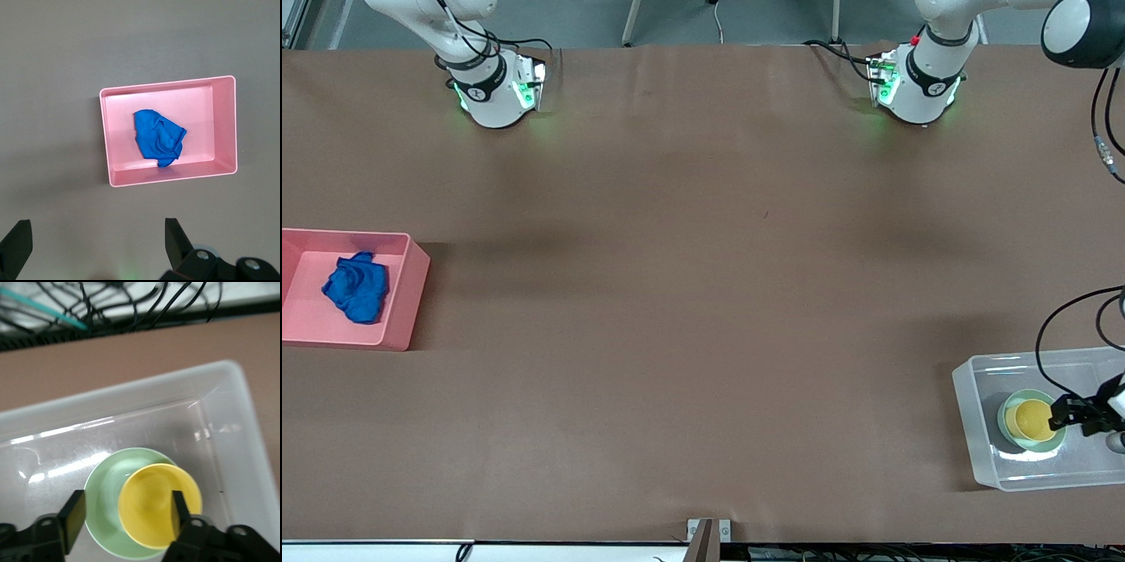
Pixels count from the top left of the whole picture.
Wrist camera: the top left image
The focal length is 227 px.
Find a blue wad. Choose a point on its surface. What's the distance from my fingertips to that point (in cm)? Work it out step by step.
Where the fingertips would meet: pixel (98, 223), depth ≈ 16.4 cm
Blue wad: pixel (159, 139), depth ≈ 62.1 cm
Forward = object depth − fingertip depth = 62.1 − 16.4 = 45.7 cm
Right of the fingertips ≈ 13.7 cm
Down from the fingertips ≈ -6.5 cm
Distance = √(forward² + right² + down²) = √(45.7² + 13.7² + (-6.5)²) = 48.2 cm
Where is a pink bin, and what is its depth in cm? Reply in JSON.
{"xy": [106, 140], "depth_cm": 58.7}
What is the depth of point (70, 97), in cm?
61.1
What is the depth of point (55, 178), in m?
0.648
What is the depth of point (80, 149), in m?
0.635
